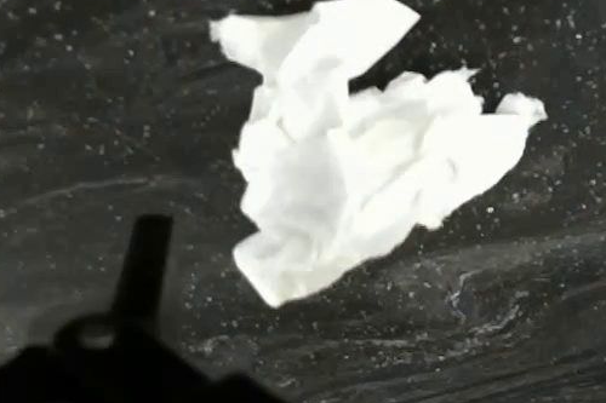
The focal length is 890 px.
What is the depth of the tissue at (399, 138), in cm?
24.6
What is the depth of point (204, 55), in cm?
21.8
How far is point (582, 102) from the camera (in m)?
0.24
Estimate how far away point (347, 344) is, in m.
0.34
